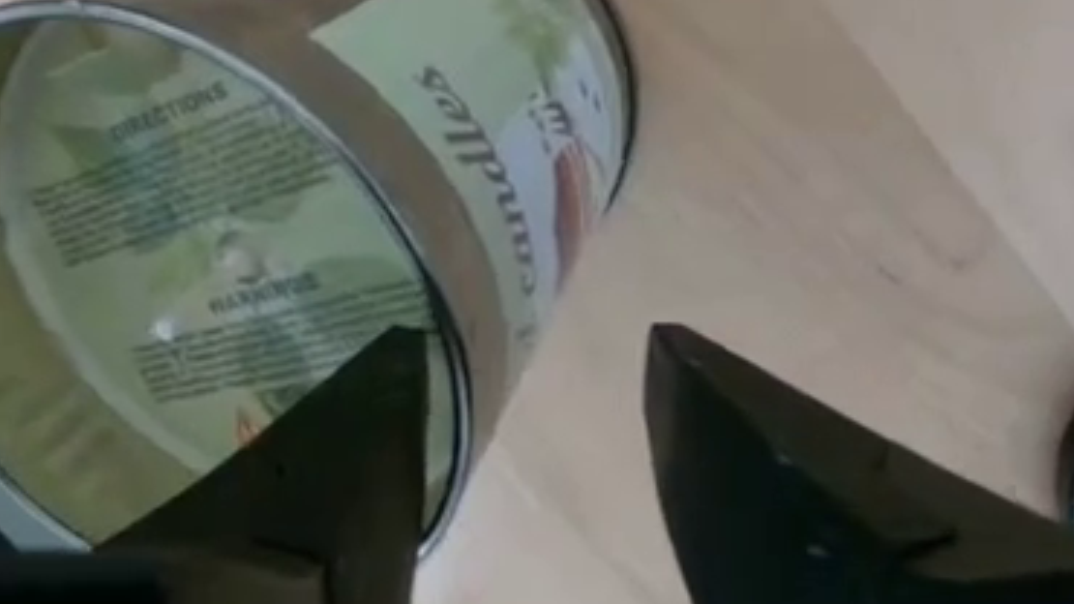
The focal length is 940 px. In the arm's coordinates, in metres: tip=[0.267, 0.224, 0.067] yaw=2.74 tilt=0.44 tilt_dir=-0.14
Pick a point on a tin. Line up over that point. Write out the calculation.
Tin: at (262, 283)
Spot straight below the gripper: (533, 360)
Gap right in the picture ≈ -0.037 m
Gap up in the picture ≈ 0.002 m
Picture right, in the arm's axes = (cos(yaw), sin(yaw)) = (cos(2.74), sin(2.74)) = (-0.920, 0.391)
Picture up, in the arm's axes = (-sin(yaw), cos(yaw)) = (-0.391, -0.920)
Move = gap right × picture right + gap up × picture up = -0.037 × (-0.920, 0.391) + 0.002 × (-0.391, -0.920) = (0.033, -0.016) m
New position = tip + move = (0.267, 0.224) + (0.033, -0.016) = (0.300, 0.208) m
Length of the move = √(0.033² + (-0.016)²) = 0.037 m
Lined up before the move (within 0.02 m)? 0.037 ≥ 0.02, so no
